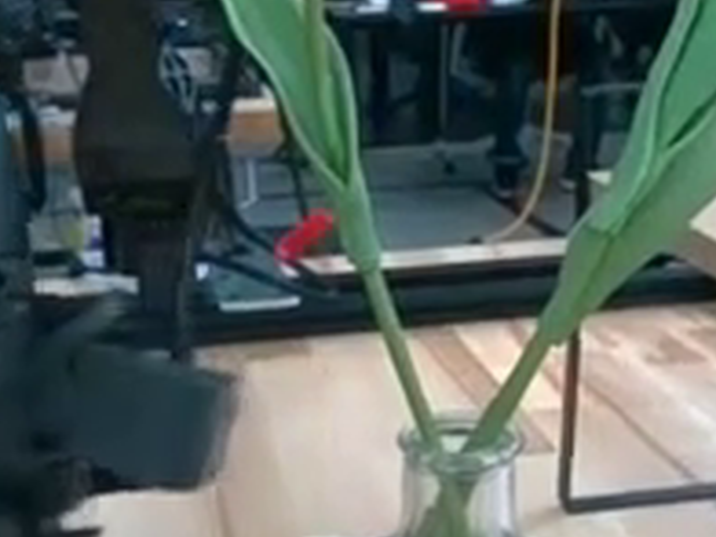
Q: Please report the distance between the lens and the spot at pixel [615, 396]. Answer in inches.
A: 25.0 inches
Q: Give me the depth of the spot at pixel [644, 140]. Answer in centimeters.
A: 25.0 centimeters
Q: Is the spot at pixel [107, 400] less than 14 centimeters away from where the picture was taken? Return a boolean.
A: false
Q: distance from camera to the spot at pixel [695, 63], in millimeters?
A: 247 millimeters
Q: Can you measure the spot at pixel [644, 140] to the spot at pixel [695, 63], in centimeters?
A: 1.7 centimeters
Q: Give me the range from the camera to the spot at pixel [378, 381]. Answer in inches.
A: 26.1 inches
